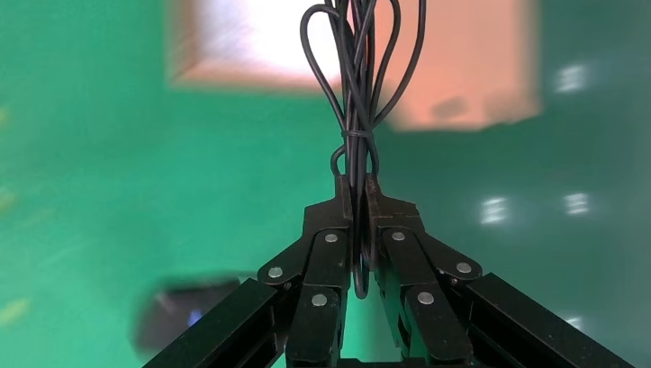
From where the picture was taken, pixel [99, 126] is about 305 millimeters away.
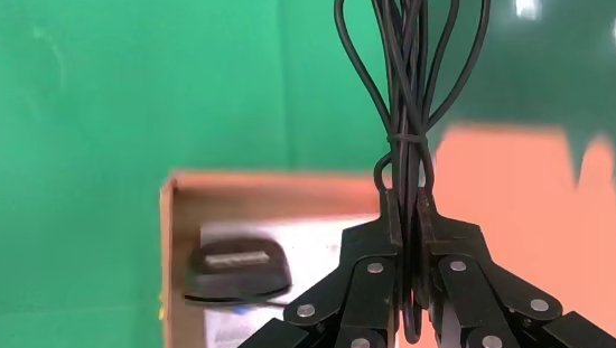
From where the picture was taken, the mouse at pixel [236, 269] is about 340 millimeters away.
